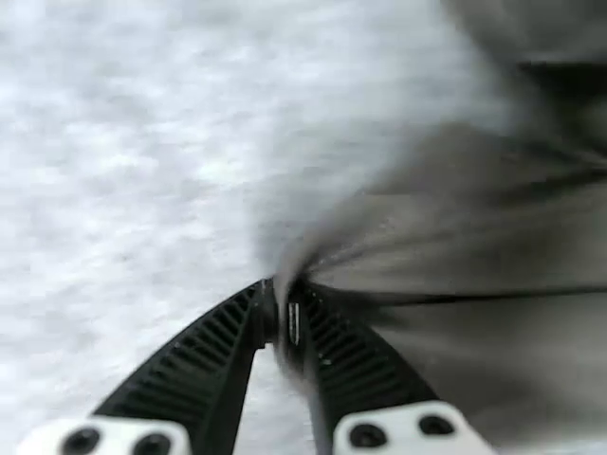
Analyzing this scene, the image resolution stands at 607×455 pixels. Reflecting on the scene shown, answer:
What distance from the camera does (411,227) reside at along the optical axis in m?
0.121

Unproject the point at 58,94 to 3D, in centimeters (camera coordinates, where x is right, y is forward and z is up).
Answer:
(-5.5, 10.2, 3.0)

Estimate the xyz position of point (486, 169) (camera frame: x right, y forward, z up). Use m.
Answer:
(0.050, 0.113, 0.014)

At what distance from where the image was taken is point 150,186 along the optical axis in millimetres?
114

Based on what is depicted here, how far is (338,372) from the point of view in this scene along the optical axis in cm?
9.0

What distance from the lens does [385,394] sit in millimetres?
84

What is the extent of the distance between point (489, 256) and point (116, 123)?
107mm

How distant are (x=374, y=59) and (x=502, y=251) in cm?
6.7

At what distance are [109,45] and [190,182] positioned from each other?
0.119 ft

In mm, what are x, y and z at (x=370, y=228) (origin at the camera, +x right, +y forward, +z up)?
(22, 120, -2)

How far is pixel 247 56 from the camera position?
0.317 ft

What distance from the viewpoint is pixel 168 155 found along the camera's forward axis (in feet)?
0.360

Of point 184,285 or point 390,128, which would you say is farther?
point 184,285

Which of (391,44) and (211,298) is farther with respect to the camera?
(211,298)

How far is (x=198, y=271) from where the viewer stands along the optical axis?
129 mm

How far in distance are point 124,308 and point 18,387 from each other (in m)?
0.058

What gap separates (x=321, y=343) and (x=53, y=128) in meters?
0.083

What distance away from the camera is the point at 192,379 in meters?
0.089

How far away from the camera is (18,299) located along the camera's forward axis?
0.442ft
